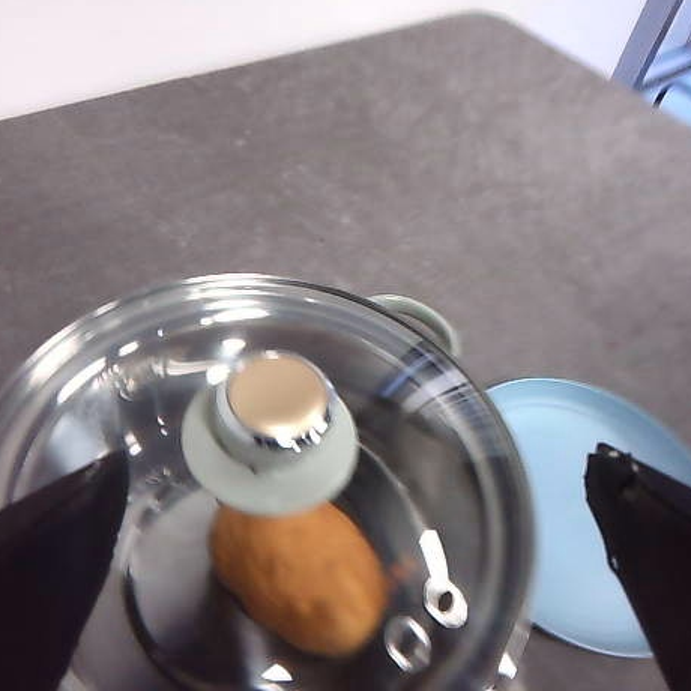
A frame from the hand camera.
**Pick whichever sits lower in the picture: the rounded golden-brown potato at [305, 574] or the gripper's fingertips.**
the rounded golden-brown potato at [305, 574]

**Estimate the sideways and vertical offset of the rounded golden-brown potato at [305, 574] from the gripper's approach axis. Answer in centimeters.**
2.5 centimeters to the left / 14.2 centimeters down

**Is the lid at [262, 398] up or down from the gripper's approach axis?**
down

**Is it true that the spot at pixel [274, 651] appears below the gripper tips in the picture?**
yes

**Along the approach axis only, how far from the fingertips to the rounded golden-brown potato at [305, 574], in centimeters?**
13.9 centimeters

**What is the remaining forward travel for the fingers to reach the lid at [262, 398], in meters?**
0.122 meters

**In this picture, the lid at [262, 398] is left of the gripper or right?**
left

